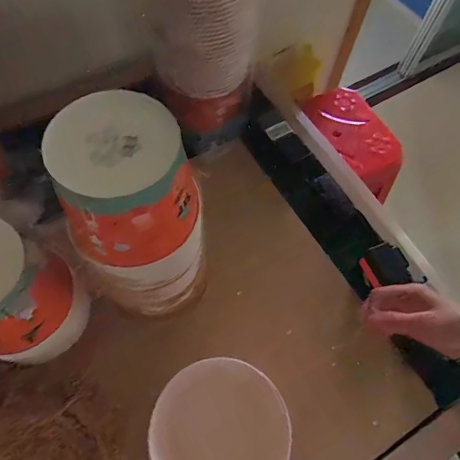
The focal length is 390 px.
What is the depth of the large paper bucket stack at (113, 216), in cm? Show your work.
Edges: (93, 92), (168, 313)
Real size ≈ 28.5 cm
Size in pixels = √((168 − 93)² + (313 − 92)²) = 233 px
Distance = focal length × real size ÷ size in pixels = 390 × 28.5 ÷ 233 = 47.7 cm
